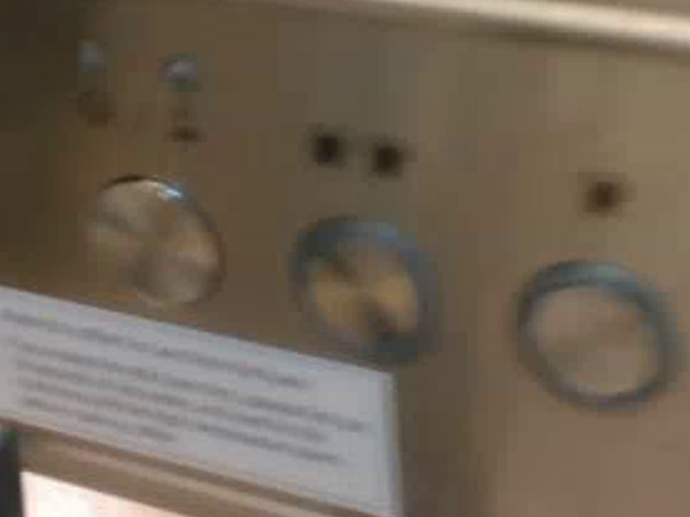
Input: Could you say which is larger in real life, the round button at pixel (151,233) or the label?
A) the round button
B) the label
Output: B) the label
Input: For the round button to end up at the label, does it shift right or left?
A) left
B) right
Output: B) right
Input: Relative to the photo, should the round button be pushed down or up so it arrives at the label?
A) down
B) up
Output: A) down
